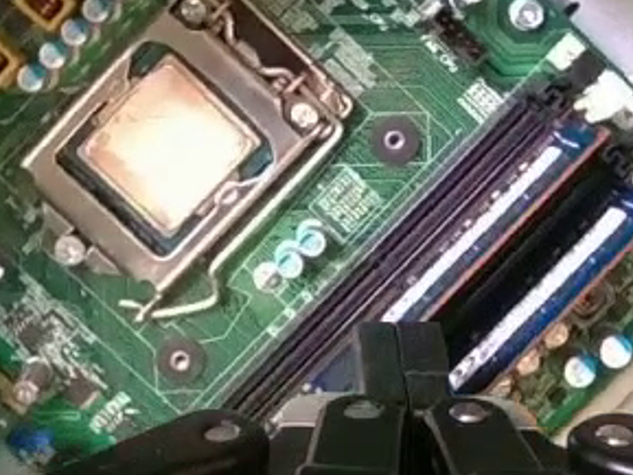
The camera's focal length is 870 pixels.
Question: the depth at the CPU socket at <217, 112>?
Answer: 0.202 m

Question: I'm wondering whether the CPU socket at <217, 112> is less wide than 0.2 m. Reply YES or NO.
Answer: YES

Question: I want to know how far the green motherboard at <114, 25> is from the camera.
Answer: 0.202 m

